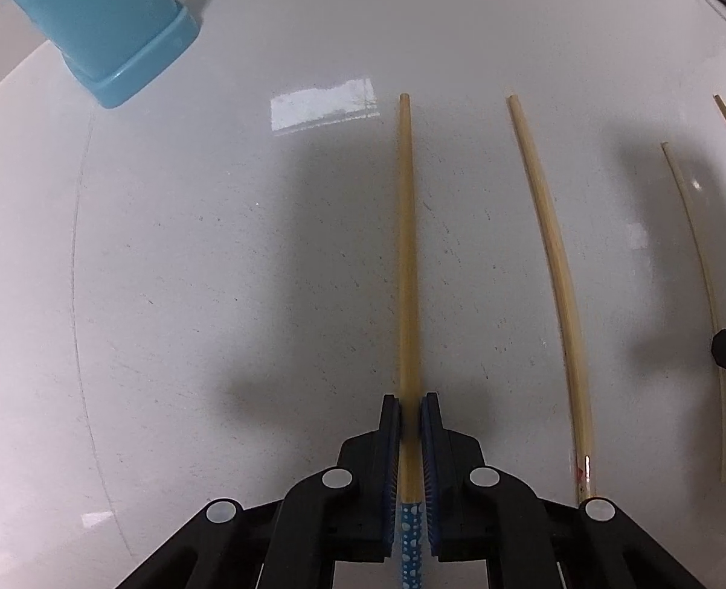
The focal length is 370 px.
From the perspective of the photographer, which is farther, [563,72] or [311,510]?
[563,72]

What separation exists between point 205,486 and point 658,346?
207mm

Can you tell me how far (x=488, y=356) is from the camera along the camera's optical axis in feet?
0.435

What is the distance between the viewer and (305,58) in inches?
6.39

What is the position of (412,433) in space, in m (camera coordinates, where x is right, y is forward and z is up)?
(0.017, 0.124, -0.049)

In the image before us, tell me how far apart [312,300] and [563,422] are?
110 mm

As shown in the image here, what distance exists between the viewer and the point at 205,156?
154 mm

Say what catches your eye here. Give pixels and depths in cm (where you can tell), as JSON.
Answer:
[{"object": "blue-dotted chopstick", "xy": [407, 286], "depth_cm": 13.8}, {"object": "blue utensil holder", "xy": [102, 14]}]

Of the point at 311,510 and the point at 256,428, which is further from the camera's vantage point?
the point at 256,428

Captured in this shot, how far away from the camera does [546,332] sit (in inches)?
5.24

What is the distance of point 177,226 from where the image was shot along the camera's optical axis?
0.148 m

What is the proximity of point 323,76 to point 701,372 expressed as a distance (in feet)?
0.783

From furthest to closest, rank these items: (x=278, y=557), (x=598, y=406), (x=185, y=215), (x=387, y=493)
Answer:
1. (x=185, y=215)
2. (x=598, y=406)
3. (x=387, y=493)
4. (x=278, y=557)

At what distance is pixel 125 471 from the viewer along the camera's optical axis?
0.429ft

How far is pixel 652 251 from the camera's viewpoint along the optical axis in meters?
0.137

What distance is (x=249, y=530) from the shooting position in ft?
0.217

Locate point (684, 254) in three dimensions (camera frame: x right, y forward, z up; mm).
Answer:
(161, 135, 24)

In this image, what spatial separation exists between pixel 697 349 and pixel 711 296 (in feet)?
0.108
